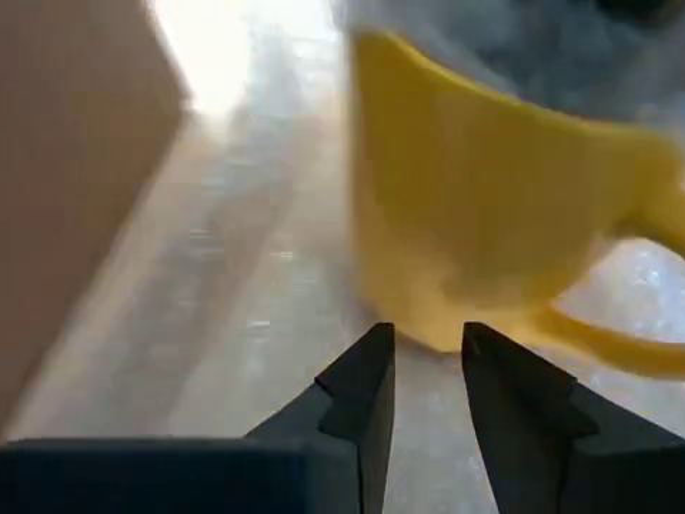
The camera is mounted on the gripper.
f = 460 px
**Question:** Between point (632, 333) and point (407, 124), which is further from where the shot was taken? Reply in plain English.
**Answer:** Point (632, 333) is further away.

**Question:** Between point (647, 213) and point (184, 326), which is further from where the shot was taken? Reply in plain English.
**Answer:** Point (184, 326) is further away.

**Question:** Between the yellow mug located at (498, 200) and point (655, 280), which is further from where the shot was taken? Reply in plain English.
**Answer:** Point (655, 280) is further away.

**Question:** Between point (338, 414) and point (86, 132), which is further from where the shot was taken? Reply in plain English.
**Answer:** Point (86, 132) is further away.

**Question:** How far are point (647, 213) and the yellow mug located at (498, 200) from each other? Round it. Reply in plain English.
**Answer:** 1 inch

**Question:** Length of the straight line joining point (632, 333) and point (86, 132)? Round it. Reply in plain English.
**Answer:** The distance is about 8 inches.

